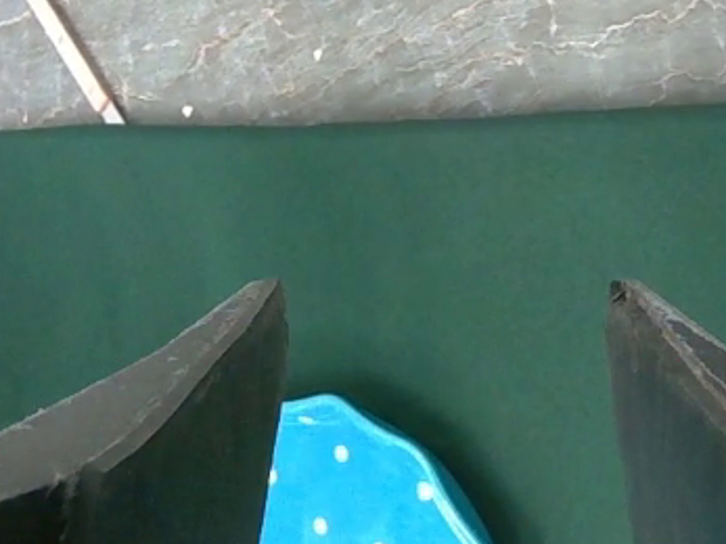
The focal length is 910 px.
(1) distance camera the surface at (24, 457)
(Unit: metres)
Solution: 0.083 meters
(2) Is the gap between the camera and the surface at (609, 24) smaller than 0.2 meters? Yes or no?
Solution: no
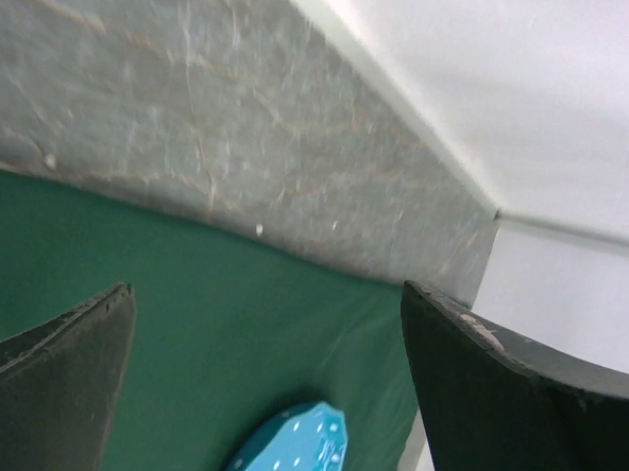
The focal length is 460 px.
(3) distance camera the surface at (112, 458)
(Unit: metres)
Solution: 0.271 meters
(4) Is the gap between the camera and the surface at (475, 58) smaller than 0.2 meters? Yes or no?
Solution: no
